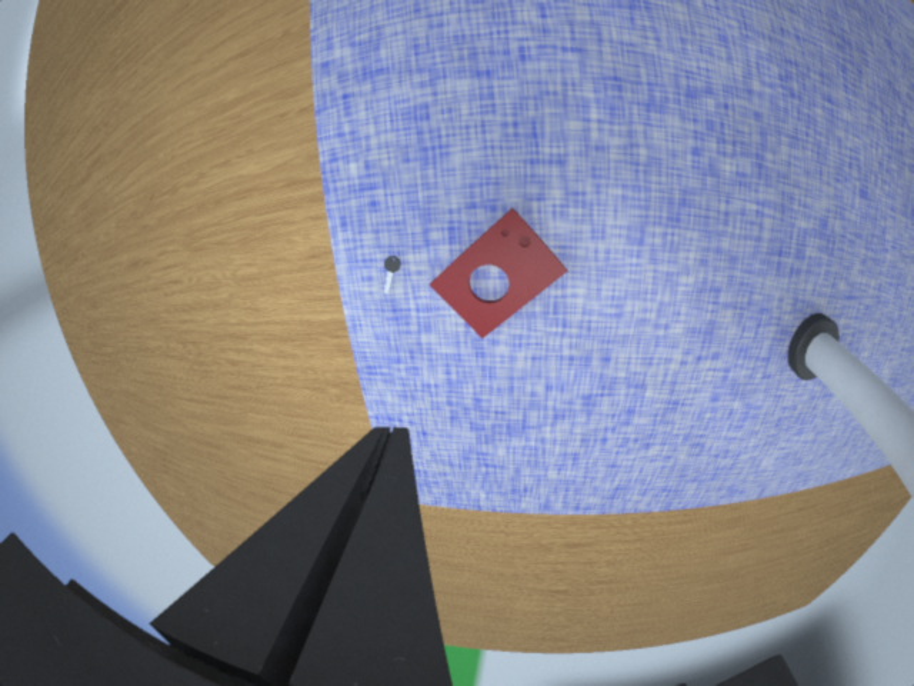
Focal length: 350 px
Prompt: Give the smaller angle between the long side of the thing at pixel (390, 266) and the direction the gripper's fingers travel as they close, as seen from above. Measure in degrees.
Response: 82 degrees.

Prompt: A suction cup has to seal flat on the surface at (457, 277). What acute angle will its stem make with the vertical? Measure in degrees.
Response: 0 degrees.

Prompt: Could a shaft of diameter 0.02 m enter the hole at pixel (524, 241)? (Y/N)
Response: N.

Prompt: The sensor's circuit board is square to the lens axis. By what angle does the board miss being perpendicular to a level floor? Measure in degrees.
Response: 61 degrees.

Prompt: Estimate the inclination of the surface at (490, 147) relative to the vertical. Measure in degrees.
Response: 90 degrees.

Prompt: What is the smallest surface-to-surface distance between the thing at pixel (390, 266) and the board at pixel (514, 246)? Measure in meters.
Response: 0.04 m.

